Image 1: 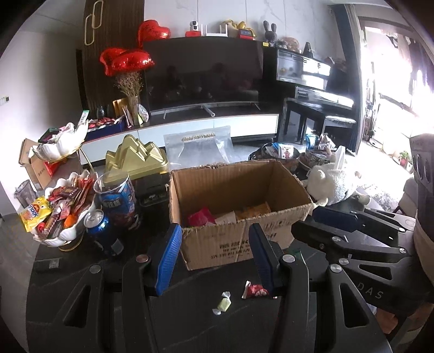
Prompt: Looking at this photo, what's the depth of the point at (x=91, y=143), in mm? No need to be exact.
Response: approx. 1110mm

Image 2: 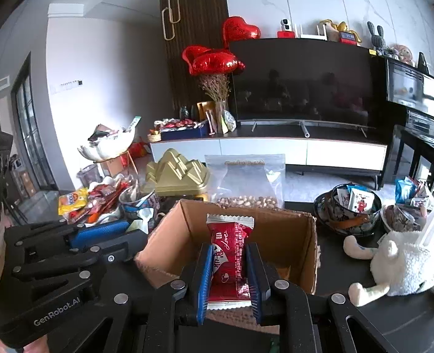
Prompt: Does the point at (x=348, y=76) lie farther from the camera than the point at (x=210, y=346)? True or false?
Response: true

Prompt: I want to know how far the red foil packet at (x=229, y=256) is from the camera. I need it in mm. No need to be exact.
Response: approx. 109mm

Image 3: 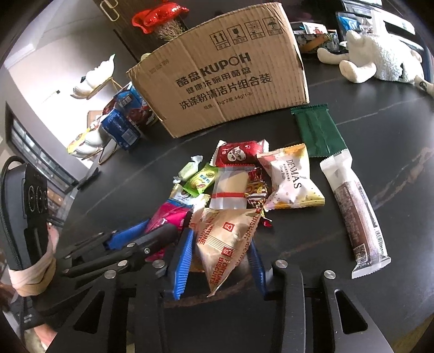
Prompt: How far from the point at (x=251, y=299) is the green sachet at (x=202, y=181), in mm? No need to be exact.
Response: approx. 128mm

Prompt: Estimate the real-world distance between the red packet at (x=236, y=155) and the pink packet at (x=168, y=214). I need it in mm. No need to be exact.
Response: approx. 94mm

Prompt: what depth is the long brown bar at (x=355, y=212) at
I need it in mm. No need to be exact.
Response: approx. 93mm

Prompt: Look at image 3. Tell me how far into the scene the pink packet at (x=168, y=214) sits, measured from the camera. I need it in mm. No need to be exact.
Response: approx. 159mm

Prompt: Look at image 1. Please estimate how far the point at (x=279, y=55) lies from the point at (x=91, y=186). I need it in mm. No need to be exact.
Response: approx. 1836mm

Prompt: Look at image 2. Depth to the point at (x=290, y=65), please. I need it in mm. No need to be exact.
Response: approx. 1234mm

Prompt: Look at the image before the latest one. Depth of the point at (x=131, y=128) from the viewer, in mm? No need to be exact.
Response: approx. 547mm

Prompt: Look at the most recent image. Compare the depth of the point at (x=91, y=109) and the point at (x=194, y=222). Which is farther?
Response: the point at (x=91, y=109)

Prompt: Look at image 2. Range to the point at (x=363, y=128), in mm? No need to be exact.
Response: approx. 1236mm

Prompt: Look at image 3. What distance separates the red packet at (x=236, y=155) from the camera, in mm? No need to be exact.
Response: approx. 178mm

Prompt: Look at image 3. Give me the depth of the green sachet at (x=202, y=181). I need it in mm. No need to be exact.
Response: approx. 183mm

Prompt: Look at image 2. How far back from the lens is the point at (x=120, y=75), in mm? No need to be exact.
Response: approx. 2332mm

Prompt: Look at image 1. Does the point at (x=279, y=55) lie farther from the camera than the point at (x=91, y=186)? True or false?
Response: true

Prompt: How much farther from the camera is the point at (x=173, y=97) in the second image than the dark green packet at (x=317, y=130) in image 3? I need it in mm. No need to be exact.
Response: 1608mm

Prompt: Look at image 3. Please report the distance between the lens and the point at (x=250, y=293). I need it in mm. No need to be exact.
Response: approx. 110mm

